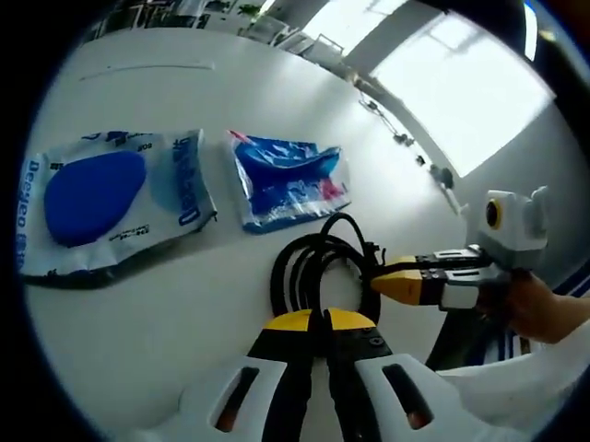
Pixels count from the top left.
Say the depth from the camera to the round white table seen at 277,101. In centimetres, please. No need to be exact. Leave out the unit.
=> 29
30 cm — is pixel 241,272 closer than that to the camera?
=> Yes
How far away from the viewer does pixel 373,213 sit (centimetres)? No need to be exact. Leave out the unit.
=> 27
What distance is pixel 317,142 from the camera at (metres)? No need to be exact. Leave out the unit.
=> 0.28
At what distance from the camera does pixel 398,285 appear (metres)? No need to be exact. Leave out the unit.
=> 0.14
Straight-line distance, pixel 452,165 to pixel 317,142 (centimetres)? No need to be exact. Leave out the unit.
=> 192
